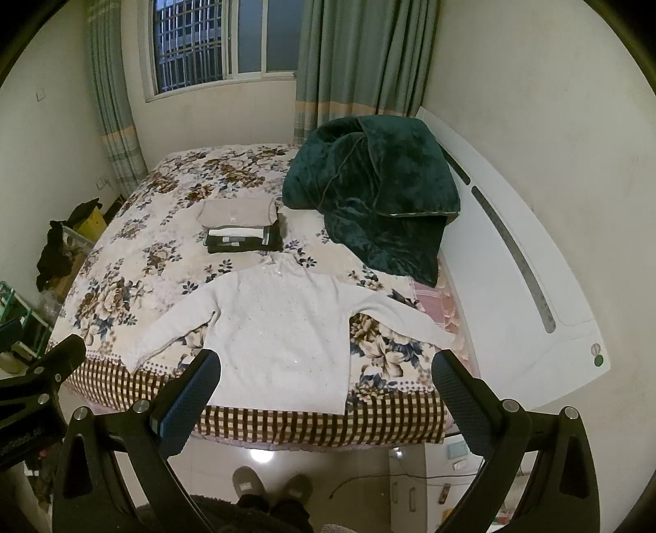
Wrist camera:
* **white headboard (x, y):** (x=513, y=267)
